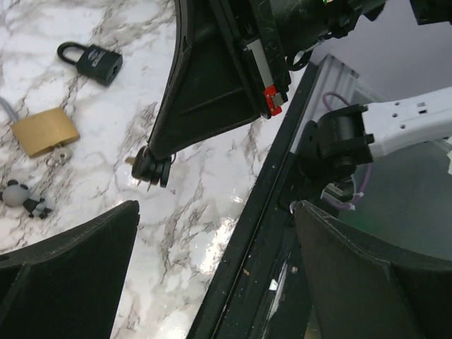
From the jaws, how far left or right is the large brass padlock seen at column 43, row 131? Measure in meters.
Left 0.24 meters
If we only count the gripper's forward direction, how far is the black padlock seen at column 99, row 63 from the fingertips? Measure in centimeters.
31 centimeters
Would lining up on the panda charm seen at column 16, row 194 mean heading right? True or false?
False
